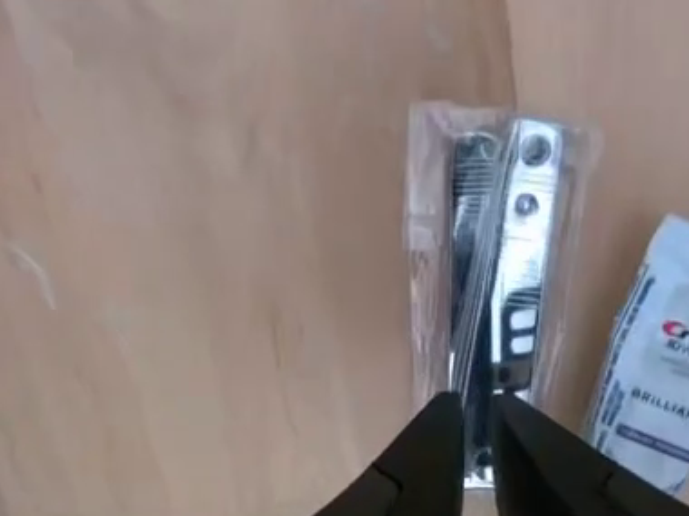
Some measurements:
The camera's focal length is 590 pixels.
[request] If you traced a finger across the picture starting from its right side, would it hit the tube at (688,353) after the packet at (497,263)?
[reply] no
[request] Of the two ends of the x-interval covering the tube at (688,353) and the packet at (497,263), which, left or right, is set by the packet at (497,263)?
[reply] left
[request] If this photo were turned upside down, which would then appear lower in it: the packet at (497,263) or the tube at (688,353)?
[reply] the packet
